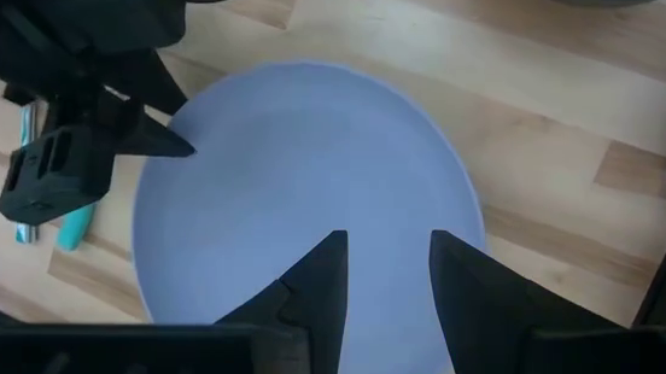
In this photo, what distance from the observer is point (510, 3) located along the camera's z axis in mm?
251

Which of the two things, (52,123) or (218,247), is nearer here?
(52,123)

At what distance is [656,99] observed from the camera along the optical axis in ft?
0.771

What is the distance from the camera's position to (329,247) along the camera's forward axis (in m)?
0.093

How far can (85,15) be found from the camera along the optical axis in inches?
7.42

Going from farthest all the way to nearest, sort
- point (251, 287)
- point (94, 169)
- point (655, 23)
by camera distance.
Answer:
1. point (251, 287)
2. point (655, 23)
3. point (94, 169)

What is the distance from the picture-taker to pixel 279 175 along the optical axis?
11.89 inches

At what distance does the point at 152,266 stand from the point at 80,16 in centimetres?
18.1

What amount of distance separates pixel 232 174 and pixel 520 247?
220mm

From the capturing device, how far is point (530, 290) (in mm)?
69

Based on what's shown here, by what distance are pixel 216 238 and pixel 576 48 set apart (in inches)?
11.53

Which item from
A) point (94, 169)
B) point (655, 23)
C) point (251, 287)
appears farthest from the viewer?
point (251, 287)

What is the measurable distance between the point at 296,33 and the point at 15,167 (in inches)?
7.49

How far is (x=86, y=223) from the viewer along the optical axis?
34.2cm

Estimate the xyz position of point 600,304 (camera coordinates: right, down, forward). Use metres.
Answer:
(0.179, 0.079, 0.254)

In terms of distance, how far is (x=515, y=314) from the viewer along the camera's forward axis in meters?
0.061

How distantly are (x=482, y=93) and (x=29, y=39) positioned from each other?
256 mm

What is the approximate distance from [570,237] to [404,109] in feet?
0.461

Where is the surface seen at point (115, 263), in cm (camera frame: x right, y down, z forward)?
(-18.8, 6.6, 34.6)

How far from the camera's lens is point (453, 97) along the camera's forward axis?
266 millimetres

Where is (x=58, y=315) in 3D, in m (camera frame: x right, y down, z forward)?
(-0.249, 0.117, 0.366)

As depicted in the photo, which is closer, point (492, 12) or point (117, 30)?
point (117, 30)

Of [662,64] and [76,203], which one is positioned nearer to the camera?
[76,203]
